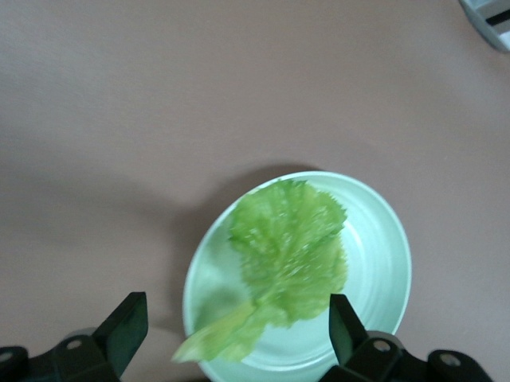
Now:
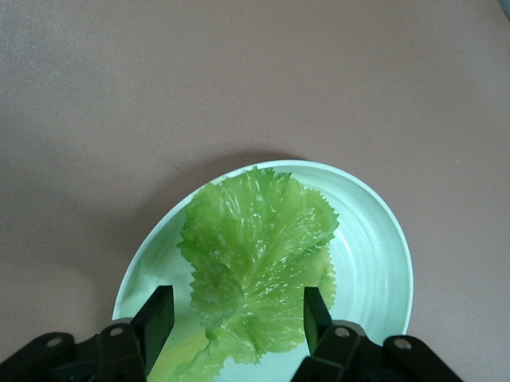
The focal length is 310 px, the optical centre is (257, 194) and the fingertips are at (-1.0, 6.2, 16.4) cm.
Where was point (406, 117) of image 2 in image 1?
[398, 127]
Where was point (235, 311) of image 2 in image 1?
[271, 287]
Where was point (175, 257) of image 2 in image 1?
[226, 248]
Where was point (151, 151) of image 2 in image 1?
[200, 171]
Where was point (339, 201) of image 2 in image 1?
[346, 199]
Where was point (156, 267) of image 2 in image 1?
[213, 256]
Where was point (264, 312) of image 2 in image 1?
[293, 288]
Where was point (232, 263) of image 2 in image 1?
[267, 252]
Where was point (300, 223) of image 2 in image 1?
[315, 218]
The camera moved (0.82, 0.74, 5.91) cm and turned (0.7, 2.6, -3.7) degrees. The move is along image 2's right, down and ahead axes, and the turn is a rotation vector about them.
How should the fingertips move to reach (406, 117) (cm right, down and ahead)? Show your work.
Match in image 1: (398, 127)
Lens distortion: small
Corrected for the turn = (398, 127) rotated by (-0.7, -2.6, 3.7) degrees = (385, 141)
Parallax in y = 141 - 117 = 24 px
Pixels from centre = 141 - 194 = -53 px
Depth = (focal length * move down - pixels from centre * move ahead) / parallax = (310 * 0.74 - (-53) * 5.91) / 24 = (229.4 - (-313.23)) / 24 = 542.63 / 24 = 22.6 cm
Right of the camera: about 11.0 cm
Down from the camera: about -5.7 cm
From the fingertips = (right, down, depth) - fingertips = (11.0, -5.7, 22.6) - (-1.0, 6.2, 16.4) = (12.0, -11.9, 6.2) cm
Is that point where the fingertips would close? no
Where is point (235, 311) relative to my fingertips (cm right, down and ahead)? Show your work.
Match in image 1: (271, 287)
Lens distortion: small
Corrected for the turn = (271, 287) rotated by (-0.7, -2.6, 3.7) degrees = (251, 291)
Parallax in y = 291 - 311 = -20 px
Pixels from centre = 291 - 194 = 97 px
Depth = (focal length * move down - pixels from centre * move ahead) / parallax = (310 * 0.74 - 97 * 5.91) / (-20) = (229.4 - 573.27) / (-20) = -343.87 / (-20) = 17.2 cm
Right of the camera = (x - centre x) * depth / focal length = (235 - 257) * 17.2 / 310 = -1.2 cm
Down from the camera = (y - centre y) * depth / focal length = (311 - 194) * 17.2 / 310 = 6.5 cm
From the fingertips = (right, down, depth) - fingertips = (-1.2, 6.5, 17.2) - (-1.0, 6.2, 16.4) = (-0.2, 0.3, 0.8) cm
Is that point where the fingertips would close? maybe
